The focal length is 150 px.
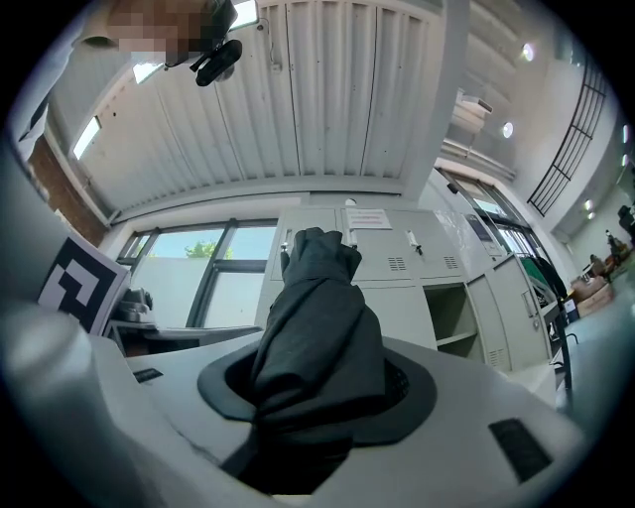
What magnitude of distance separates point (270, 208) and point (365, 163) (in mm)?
1216

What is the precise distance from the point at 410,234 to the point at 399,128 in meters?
1.33

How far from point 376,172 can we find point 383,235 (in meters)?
1.33

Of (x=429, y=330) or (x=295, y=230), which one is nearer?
(x=429, y=330)

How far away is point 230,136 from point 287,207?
130.4cm

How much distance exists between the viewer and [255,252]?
153.1 cm

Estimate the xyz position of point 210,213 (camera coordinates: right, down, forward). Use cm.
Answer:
(-140.1, -51.8, 169.9)

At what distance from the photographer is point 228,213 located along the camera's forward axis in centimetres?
171.7

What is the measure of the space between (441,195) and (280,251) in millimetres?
2249

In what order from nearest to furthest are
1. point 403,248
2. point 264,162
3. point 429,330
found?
1. point 429,330
2. point 403,248
3. point 264,162

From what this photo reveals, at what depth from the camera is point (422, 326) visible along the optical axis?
0.41 metres

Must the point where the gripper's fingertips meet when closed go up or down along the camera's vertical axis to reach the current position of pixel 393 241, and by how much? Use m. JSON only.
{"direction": "up", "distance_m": 0.105}

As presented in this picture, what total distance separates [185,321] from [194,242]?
41.50 inches

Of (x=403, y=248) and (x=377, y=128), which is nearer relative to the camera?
(x=403, y=248)

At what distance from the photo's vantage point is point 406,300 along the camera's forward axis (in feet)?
1.54

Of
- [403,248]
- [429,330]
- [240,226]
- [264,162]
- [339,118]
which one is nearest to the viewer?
[429,330]

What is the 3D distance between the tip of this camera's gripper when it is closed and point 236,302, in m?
1.36

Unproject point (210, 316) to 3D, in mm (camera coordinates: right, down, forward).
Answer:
(-965, 570, 1135)

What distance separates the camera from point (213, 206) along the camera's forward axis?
161.3 cm

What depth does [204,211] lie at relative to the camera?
166.6 centimetres

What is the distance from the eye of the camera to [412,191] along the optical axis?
1466mm

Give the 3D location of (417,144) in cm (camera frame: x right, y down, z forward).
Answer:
(98.5, -107.6, 112.6)

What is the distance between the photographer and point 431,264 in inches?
21.61

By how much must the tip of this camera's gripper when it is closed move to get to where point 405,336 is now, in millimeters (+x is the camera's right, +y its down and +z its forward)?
(286, 213, 294)

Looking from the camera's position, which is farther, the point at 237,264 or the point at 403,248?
the point at 237,264

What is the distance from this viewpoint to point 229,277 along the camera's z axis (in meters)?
1.36

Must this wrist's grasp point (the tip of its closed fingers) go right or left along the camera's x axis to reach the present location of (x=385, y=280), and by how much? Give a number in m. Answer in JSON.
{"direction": "right", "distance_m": 0.257}
